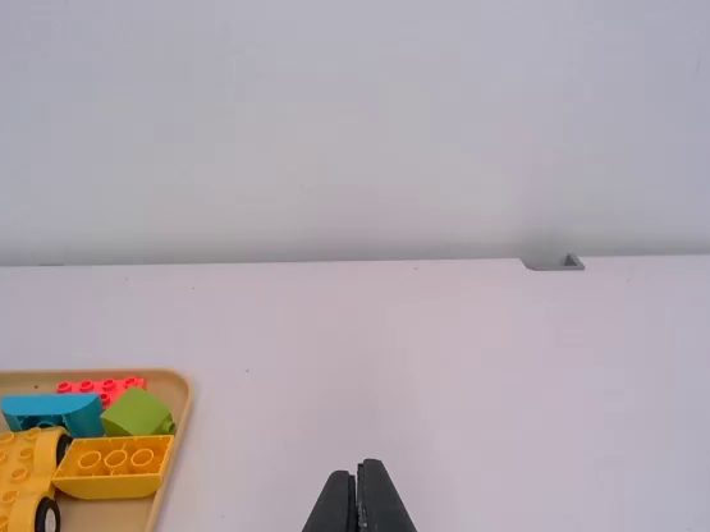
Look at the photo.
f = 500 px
**What's the camera's distance to the yellow block?**
About 11.6 in.

**Not the length, the width: how wide is the yellow block?**
About 1.5 in.

**From the image, estimate how long the yellow block really is.**
About 2.6 in.

